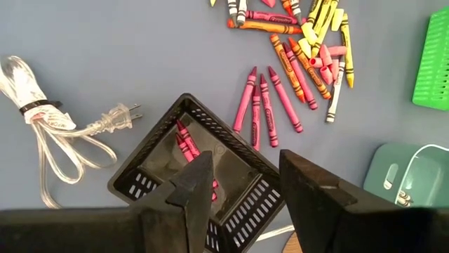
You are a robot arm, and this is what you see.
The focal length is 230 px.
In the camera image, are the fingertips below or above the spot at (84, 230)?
Above

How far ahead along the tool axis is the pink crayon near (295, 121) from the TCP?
0.173 m

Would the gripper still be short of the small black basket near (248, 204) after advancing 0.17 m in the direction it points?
No

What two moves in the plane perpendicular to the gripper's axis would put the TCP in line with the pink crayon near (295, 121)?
0.080 m right and 0.040 m down

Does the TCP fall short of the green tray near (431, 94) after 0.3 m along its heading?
No

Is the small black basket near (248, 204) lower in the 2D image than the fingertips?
Yes

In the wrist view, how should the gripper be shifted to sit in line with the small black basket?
0.020 m right and 0.127 m down

